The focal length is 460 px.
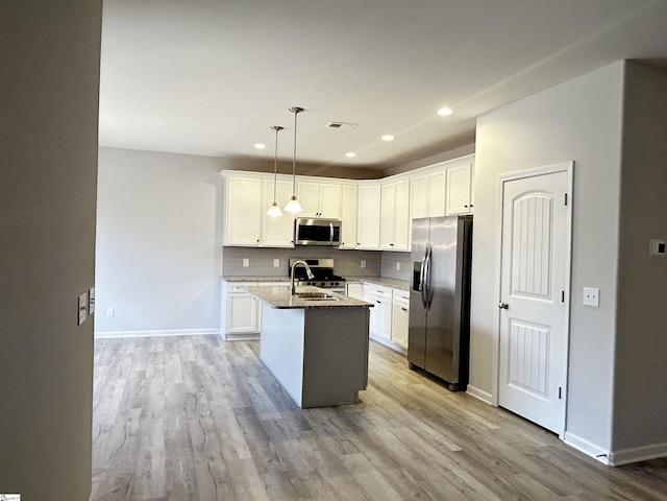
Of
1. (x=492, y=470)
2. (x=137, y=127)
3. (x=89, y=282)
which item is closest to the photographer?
(x=89, y=282)

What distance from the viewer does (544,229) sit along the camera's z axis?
3.62m

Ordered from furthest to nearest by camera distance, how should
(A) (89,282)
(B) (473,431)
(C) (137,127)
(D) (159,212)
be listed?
1. (D) (159,212)
2. (C) (137,127)
3. (B) (473,431)
4. (A) (89,282)

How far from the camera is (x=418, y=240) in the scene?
5.07m

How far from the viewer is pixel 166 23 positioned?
107 inches

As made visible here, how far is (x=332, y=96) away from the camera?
396cm

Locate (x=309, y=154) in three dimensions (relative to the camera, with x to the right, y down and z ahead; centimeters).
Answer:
(-35, -137, 657)

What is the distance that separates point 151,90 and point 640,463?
4.63 m

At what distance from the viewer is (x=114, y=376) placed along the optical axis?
4637mm

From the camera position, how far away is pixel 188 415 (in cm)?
366

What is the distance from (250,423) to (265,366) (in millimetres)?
1628

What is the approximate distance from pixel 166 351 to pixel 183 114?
2.93 meters

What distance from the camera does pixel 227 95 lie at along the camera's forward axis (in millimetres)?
3973

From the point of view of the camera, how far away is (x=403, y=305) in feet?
19.1

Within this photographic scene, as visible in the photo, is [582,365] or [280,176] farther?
[280,176]

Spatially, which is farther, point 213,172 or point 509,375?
point 213,172

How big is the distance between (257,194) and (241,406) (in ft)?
11.6

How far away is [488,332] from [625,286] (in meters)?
1.33

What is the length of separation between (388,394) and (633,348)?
2083 millimetres

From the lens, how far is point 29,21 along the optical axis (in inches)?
47.0

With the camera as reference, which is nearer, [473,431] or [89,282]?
[89,282]

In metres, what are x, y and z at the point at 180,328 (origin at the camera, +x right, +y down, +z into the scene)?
(-2.24, 1.14, 6.72)

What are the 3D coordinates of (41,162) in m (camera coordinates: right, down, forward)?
(-0.85, -0.26, 1.34)
